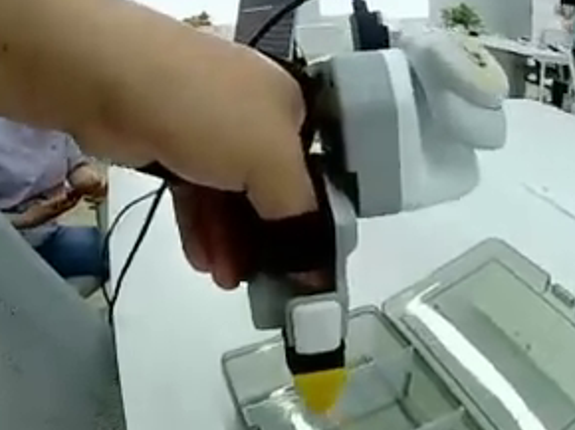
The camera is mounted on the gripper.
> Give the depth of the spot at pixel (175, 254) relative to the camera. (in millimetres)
464 mm from the camera.
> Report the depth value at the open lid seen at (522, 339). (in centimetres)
24.2 cm, roughly.
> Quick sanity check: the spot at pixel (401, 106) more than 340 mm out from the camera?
No
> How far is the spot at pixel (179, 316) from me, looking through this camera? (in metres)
I'd say 0.369 m.
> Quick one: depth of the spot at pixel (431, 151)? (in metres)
The camera is 0.152 m from the spot at pixel (431, 151).
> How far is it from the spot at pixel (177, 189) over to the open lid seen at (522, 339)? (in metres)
I get 0.236 m.
